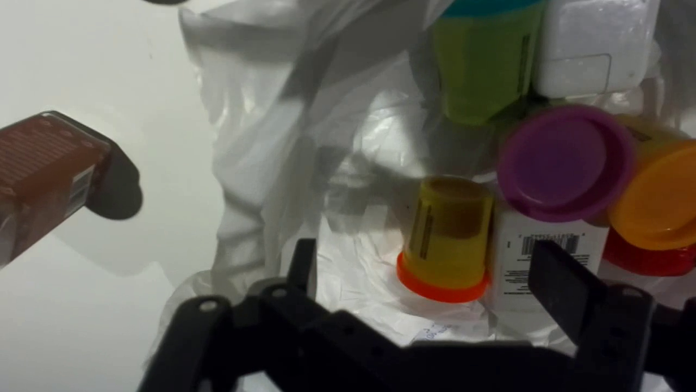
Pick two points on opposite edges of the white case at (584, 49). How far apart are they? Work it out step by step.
Real size ≈ 4.4 cm
Opposite edges: (539, 49), (651, 49)
Size in pixels = 651 − 539 = 112 px
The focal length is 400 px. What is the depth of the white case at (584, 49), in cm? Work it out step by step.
Distance = focal length × real size ÷ size in pixels = 400 × 4.4 ÷ 112 = 15.7 cm
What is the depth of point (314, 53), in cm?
11.6
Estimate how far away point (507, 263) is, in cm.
21.2
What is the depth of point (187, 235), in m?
0.266
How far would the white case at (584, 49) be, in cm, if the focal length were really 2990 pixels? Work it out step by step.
Distance = focal length × real size ÷ size in pixels = 2990 × 4.4 ÷ 112 = 117.5 cm
